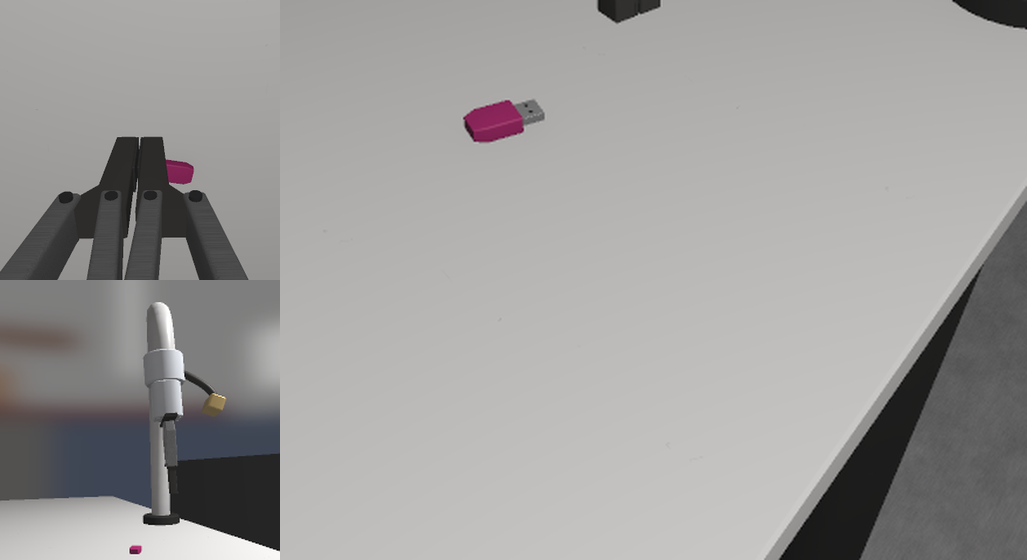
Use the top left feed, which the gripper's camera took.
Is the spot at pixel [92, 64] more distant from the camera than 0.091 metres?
yes
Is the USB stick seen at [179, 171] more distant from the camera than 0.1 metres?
yes
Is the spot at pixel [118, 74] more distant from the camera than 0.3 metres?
no
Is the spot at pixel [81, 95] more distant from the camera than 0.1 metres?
yes
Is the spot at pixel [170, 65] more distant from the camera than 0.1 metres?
yes
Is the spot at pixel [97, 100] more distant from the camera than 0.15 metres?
yes
